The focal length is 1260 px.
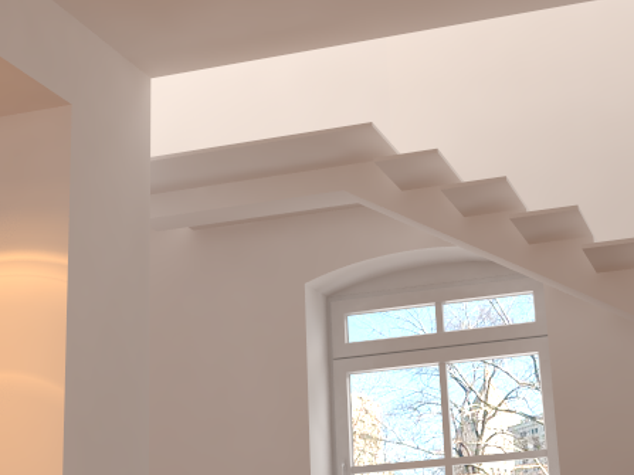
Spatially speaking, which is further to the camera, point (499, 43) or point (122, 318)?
point (499, 43)

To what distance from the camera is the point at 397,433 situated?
8.64 meters

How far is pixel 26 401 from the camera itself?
16.5 feet

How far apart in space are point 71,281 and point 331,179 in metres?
1.57

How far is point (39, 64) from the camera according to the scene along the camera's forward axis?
5122mm

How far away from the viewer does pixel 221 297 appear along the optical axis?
702 cm

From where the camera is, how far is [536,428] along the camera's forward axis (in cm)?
831

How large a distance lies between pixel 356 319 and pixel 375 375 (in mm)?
426

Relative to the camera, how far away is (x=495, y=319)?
339 inches

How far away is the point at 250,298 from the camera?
696cm

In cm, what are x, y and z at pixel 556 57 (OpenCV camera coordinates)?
(129, -97, 669)

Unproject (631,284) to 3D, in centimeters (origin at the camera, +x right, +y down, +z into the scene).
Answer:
(142, 21, 557)

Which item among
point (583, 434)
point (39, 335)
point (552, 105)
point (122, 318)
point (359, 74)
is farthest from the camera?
point (359, 74)

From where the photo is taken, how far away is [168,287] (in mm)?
7150

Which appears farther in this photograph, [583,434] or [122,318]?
[583,434]

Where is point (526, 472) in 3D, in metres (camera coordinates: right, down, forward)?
(1.39, 1.56, 8.26)

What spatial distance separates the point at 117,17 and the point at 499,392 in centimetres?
417

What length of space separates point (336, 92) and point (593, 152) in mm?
1512

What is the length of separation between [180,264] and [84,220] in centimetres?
188

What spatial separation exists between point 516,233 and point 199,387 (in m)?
2.09

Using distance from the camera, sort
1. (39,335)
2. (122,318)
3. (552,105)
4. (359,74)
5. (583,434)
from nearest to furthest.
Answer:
1. (39,335)
2. (122,318)
3. (583,434)
4. (552,105)
5. (359,74)

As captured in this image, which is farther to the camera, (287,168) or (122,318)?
(287,168)

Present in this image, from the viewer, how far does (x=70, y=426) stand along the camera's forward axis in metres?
5.00
